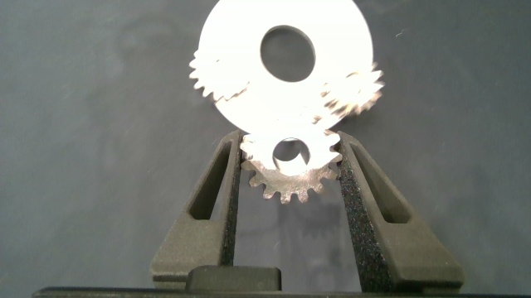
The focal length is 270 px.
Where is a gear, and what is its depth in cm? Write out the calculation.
Position in the image: (288, 177)
Edge pixels: (288, 131), (294, 192)
Apparent size = √((294 − 288)² + (192 − 131)²) = 61 px
Actual size ≈ 2.5 cm
Depth = focal length × actual size ÷ apparent size = 270 × 2.5 ÷ 61 = 11.1 cm
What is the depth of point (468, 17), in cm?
23.9
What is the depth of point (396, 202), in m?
0.09
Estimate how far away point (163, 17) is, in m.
0.22
